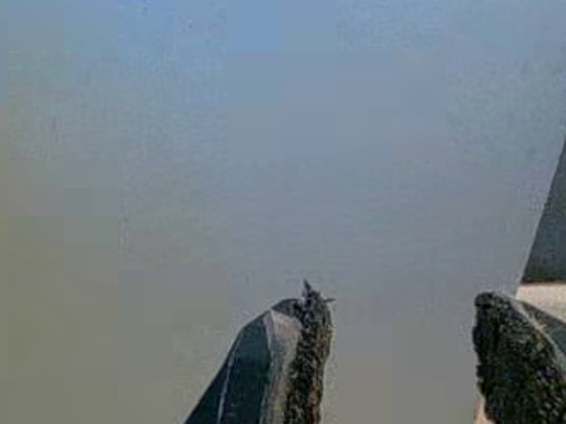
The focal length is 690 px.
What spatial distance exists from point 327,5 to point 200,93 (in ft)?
0.297

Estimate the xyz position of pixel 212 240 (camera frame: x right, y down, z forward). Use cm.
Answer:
(-4.8, 2.0, 48.5)

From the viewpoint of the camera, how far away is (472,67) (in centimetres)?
41.9

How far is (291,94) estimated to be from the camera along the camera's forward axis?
0.423 metres

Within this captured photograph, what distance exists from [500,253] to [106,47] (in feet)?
1.013

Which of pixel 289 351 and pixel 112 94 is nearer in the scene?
pixel 289 351

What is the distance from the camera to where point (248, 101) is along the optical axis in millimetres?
424

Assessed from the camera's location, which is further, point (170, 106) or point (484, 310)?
point (170, 106)

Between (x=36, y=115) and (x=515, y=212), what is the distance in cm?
32.4

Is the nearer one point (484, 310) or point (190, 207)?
point (484, 310)

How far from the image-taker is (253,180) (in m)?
0.459

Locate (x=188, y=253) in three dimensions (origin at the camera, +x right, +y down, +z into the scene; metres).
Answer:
(-0.065, 0.030, 0.491)

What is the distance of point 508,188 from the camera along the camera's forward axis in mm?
477

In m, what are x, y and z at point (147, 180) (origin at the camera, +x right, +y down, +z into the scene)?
(-0.086, -0.020, 0.455)

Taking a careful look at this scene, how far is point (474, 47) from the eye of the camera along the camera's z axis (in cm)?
41.1

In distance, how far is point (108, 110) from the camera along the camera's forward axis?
0.423 metres

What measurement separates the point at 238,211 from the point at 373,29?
0.496 ft

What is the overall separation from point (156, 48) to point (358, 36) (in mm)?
115

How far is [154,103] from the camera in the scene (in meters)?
0.421

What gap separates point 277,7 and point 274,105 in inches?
2.40

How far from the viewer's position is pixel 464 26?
1.318 feet
